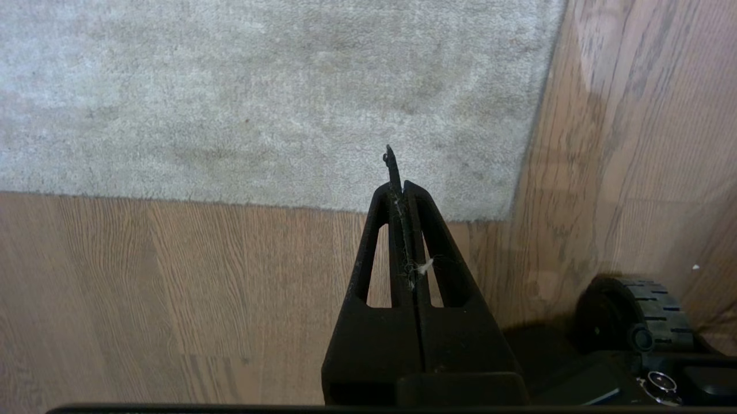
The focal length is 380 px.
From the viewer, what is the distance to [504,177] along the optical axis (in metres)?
0.46

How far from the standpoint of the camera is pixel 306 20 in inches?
15.55

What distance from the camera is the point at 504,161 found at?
0.45m

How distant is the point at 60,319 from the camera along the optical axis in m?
0.61

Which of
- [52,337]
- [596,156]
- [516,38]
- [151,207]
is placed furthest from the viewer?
[52,337]

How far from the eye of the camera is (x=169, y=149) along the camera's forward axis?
18.10 inches

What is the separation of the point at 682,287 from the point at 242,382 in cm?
71.3

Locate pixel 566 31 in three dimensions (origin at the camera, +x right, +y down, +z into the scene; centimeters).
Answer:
(21.7, -20.3, 40.1)

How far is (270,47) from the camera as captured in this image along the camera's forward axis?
0.41 m

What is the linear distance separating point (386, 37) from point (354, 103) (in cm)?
7.8

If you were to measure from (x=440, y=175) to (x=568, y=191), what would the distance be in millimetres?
174

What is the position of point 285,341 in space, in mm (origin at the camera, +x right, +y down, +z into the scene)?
(-133, 205, 602)

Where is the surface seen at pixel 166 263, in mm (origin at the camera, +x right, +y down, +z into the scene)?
(-299, 70, 549)

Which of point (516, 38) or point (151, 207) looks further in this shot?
point (151, 207)

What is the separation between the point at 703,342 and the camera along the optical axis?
422mm

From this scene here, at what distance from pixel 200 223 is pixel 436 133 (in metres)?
0.34

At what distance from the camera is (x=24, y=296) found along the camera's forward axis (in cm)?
59.4

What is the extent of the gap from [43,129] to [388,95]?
43.1 cm

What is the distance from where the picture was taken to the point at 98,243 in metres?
0.54

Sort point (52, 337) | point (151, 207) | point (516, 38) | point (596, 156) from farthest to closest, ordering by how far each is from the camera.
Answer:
point (52, 337) > point (151, 207) > point (596, 156) > point (516, 38)

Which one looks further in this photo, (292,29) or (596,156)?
(596,156)

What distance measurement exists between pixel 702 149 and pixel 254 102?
0.55 m

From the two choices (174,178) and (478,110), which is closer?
(478,110)
